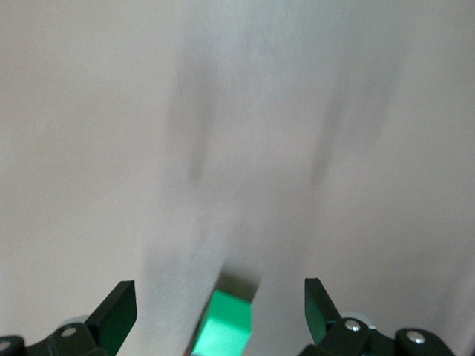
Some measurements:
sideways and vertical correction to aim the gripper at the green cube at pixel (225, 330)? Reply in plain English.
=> The sideways and vertical offset from the gripper's axis to the green cube at pixel (225, 330) is 0.1 centimetres right and 5.6 centimetres down.
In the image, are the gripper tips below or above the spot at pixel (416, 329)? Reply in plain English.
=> The gripper tips appear above the spot at pixel (416, 329) in the image.
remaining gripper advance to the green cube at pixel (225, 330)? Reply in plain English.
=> The fingertips would come level with the green cube at pixel (225, 330) after a forward move of 3.9 centimetres.
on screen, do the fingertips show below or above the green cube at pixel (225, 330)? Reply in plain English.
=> The fingertips appear above the green cube at pixel (225, 330) in the shot.
